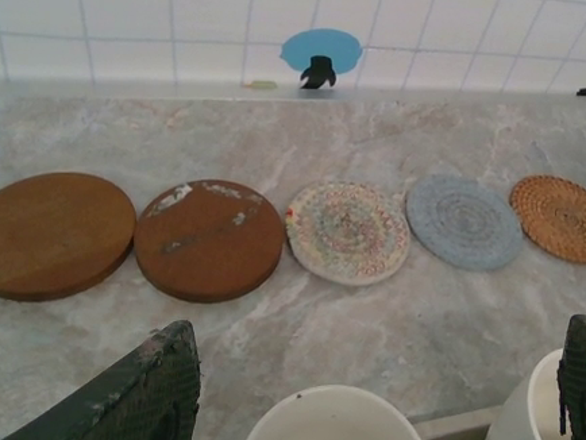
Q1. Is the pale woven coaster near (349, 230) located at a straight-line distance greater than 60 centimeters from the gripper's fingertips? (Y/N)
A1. N.

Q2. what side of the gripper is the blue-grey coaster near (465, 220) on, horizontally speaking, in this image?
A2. Right.

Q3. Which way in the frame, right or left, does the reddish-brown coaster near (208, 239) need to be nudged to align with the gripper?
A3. Right.

